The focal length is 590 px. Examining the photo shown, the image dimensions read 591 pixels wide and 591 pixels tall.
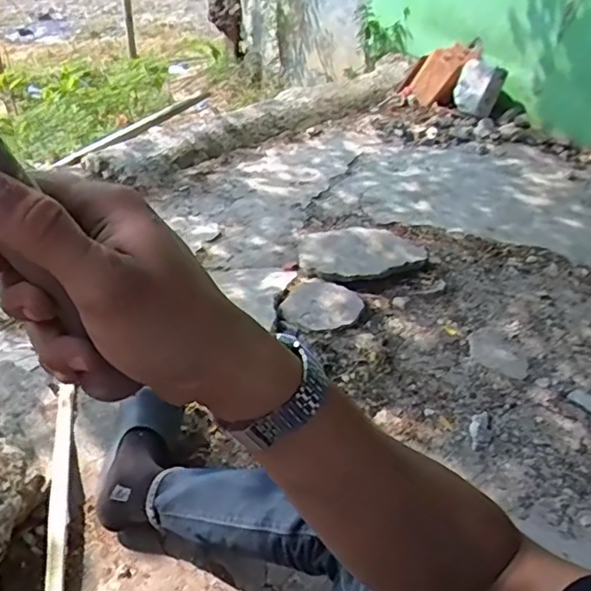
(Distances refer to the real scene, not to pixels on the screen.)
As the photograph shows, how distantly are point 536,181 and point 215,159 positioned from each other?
1.295m

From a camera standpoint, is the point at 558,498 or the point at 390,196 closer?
the point at 558,498

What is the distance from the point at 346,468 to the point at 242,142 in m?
2.221

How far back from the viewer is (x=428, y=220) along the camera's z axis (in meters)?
2.006

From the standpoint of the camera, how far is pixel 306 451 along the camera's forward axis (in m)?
0.301

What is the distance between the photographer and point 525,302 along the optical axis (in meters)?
1.624

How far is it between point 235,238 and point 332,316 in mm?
518

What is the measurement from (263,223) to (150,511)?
117.9 cm

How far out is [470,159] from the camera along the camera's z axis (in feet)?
8.417

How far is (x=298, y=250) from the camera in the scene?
1.730 meters

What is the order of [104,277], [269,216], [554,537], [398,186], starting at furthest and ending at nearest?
[398,186]
[269,216]
[554,537]
[104,277]

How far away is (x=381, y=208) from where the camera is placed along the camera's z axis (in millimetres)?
2015

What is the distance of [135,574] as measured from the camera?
0.943 meters

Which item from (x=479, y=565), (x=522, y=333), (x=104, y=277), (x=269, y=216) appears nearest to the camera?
(x=104, y=277)

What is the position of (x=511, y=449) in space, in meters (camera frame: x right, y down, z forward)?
(0.451, 0.322, 1.234)

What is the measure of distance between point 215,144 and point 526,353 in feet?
4.637

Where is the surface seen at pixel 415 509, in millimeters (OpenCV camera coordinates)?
(65, 117, 323)

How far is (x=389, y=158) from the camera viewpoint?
2515 millimetres

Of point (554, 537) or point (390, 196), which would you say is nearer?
point (554, 537)

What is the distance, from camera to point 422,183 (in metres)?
2.222

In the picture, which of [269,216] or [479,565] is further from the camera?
[269,216]

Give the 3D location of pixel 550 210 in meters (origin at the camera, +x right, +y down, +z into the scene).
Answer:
(0.940, -0.313, 2.176)

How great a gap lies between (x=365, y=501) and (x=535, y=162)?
2584 mm
